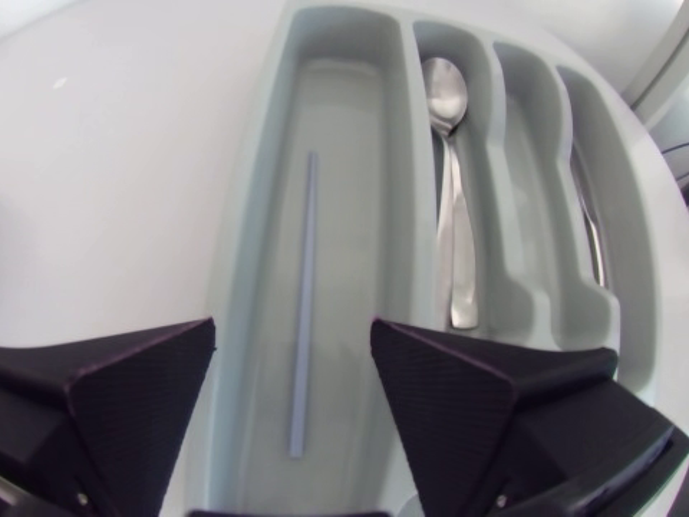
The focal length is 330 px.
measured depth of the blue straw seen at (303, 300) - 17.1 cm
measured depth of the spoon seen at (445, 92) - 20.8 cm
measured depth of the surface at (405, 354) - 9.2 cm
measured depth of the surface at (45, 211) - 17.2 cm
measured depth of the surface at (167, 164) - 19.4 cm
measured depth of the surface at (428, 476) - 7.3 cm
